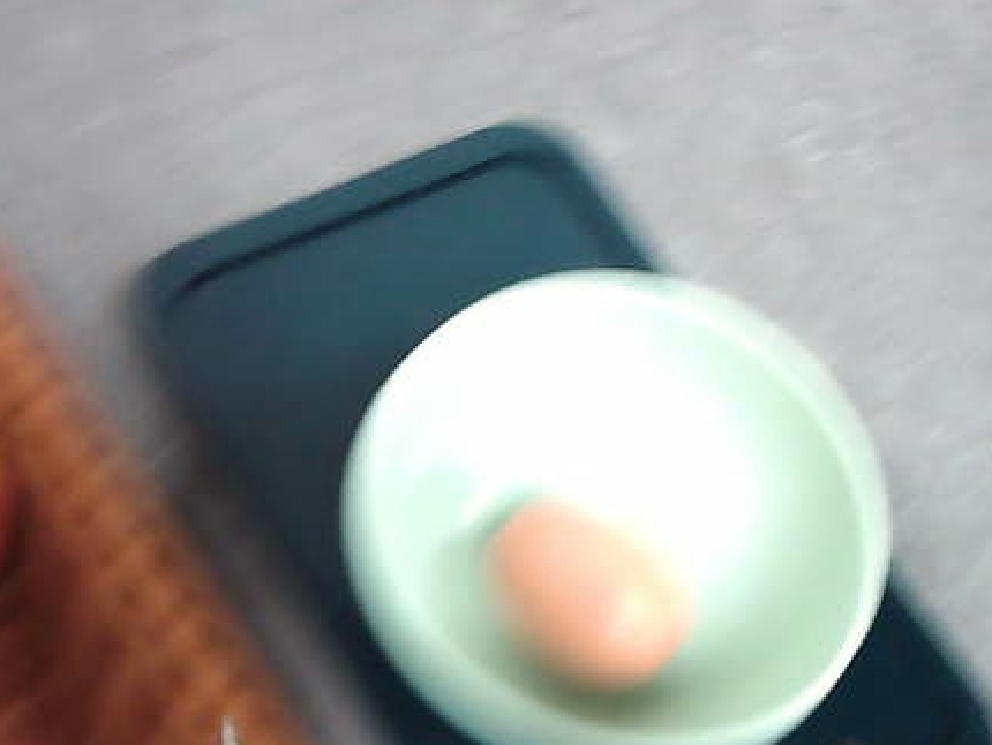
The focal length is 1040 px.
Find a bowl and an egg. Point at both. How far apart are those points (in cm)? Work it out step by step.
Bowl: pixel (624, 393), depth ≈ 31.9 cm
Egg: pixel (594, 600), depth ≈ 31.3 cm
Gap across the image ≈ 6.4 cm
Depth gap = 31.9 - 31.3 = 0.6 cm
Distance = sqrt(gap across the image^2 + depth gap^2) = sqrt(6.4^2 + 0.6^2) = 6.4 cm
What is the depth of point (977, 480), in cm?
36.1
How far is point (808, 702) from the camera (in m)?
0.259
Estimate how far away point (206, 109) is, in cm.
36.3
